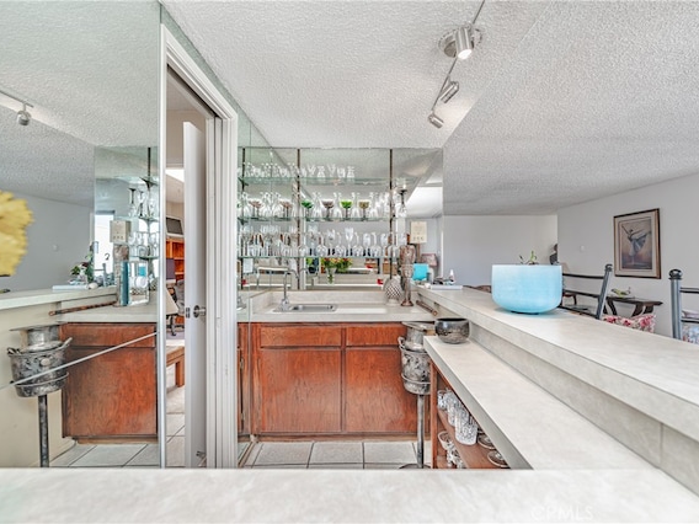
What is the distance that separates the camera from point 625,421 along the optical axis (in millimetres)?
685

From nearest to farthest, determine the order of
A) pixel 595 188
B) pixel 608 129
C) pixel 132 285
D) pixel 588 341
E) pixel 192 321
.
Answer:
pixel 588 341 → pixel 132 285 → pixel 192 321 → pixel 608 129 → pixel 595 188

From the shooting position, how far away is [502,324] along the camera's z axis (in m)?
1.14

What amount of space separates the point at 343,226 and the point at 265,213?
0.77m

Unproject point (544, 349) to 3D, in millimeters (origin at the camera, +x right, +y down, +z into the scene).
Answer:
(598, 269, 900)

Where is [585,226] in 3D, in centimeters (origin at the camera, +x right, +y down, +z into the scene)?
(517, -77, 640)

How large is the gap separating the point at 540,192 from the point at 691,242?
7.04ft

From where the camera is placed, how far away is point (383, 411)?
225 centimetres

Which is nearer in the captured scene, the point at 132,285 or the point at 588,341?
the point at 588,341

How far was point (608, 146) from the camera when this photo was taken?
121 inches

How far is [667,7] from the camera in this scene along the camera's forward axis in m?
1.30

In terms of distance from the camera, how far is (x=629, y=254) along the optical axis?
17.3 feet

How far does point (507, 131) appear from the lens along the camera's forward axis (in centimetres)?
267

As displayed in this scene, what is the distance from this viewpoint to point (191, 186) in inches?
78.6

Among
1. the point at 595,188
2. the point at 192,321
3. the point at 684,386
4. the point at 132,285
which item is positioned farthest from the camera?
the point at 595,188

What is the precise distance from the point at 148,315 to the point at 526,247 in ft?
31.2

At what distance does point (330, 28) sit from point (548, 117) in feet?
6.36

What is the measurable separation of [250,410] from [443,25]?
2.65 metres

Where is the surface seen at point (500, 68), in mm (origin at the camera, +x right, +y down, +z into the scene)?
(882, -1128, 1727)

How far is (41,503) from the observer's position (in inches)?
21.6

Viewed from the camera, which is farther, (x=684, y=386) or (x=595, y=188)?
(x=595, y=188)

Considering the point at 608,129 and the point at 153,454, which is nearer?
the point at 153,454

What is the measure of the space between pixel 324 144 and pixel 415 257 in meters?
1.44
